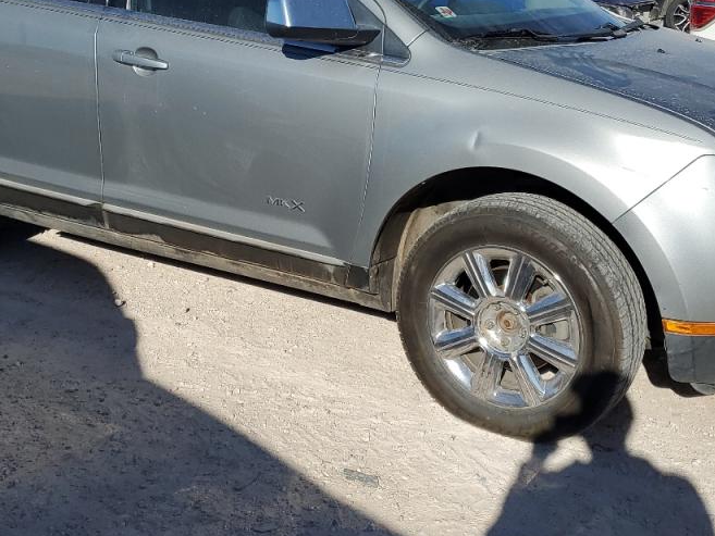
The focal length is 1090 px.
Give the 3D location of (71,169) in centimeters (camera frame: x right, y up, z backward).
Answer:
(-122, 42, -461)

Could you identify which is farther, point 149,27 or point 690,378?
point 149,27

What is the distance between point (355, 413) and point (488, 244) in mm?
818

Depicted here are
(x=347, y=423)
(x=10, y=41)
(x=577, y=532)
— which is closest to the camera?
(x=577, y=532)

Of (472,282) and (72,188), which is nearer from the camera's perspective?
(472,282)

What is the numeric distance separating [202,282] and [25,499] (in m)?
2.04

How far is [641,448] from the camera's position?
3.84m

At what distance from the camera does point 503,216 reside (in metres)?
3.62

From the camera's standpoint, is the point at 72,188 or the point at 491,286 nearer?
the point at 491,286

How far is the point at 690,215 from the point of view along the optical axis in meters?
3.36

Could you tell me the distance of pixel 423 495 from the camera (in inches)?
137

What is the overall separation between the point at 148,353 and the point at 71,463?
3.00ft

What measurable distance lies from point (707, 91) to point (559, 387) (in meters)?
1.13

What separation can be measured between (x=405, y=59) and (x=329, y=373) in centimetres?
129

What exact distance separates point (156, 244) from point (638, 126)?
2.07 meters

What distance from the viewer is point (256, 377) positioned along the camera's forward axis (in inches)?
168

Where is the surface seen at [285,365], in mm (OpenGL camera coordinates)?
(-285, -386, -4372)

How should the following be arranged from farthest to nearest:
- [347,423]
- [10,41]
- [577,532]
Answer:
[10,41]
[347,423]
[577,532]

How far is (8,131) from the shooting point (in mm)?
4732

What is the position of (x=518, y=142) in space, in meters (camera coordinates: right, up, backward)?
(0.53, 0.41, -3.57)

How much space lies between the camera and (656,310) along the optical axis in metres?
3.65

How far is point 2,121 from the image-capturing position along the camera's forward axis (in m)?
4.73

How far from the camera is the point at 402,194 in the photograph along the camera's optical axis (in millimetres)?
3811
